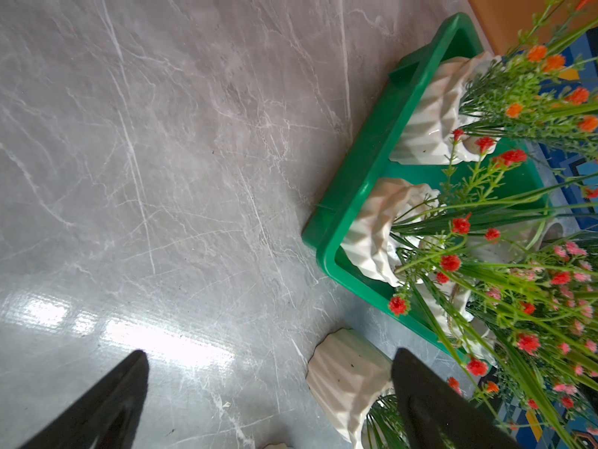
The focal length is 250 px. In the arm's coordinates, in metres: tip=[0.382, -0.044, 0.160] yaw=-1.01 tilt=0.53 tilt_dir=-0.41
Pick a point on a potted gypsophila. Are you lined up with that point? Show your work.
Potted gypsophila: pixel (500, 97)
Where the gripper would land: (201, 253)
Offset right in the picture: about 0.186 m
Offset up in the picture: about 0.114 m
Picture right, in the arm's axes = (cos(yaw), sin(yaw)) = (cos(-1.01), sin(-1.01)) = (0.532, -0.847)
Picture up, in the arm's axes = (-sin(yaw), cos(yaw)) = (0.847, 0.532)
Move = offset right * picture right + offset up * picture up = 0.186 * (0.532, -0.847) + 0.114 * (0.847, 0.532) = (0.196, -0.097) m
Target = tip + move = (0.382, -0.044) + (0.196, -0.097) = (0.578, -0.141) m
Distance to move = sqrt(0.196^2 + (-0.097)^2) = 0.219 m
Lined up (within 0.02 m)? 0.219 >= 0.02, so no
